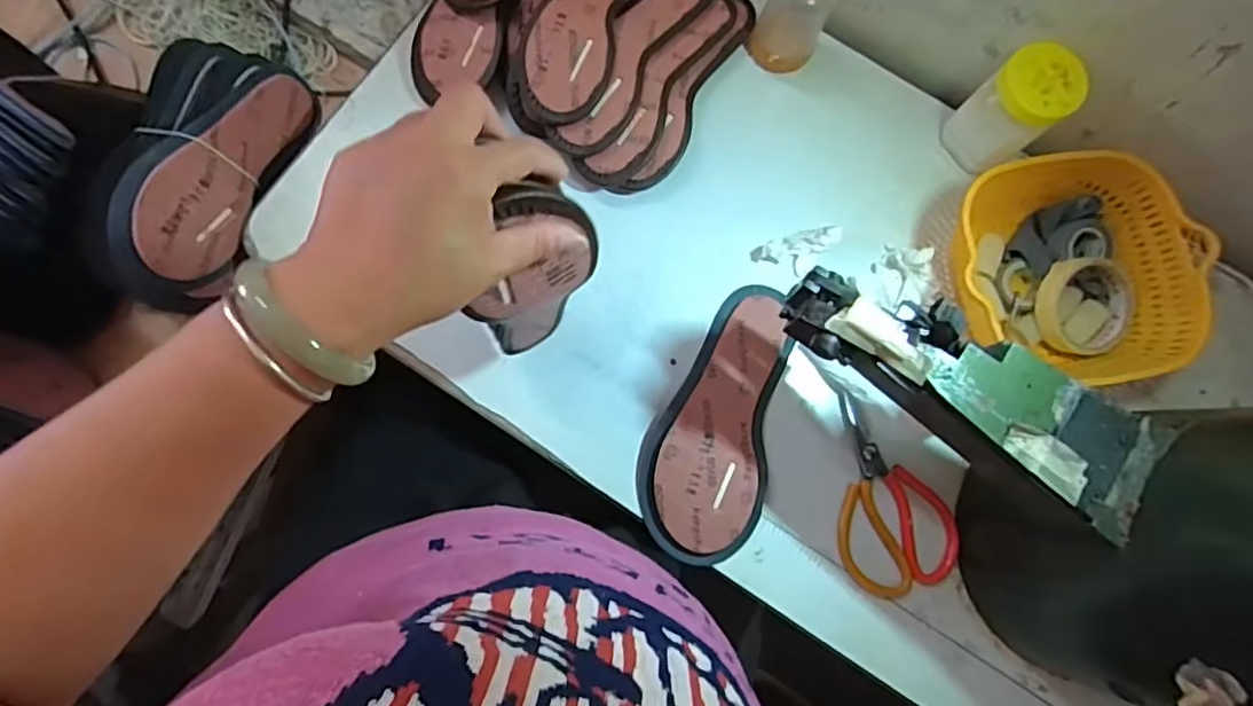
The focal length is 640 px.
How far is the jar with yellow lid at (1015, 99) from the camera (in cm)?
61.1
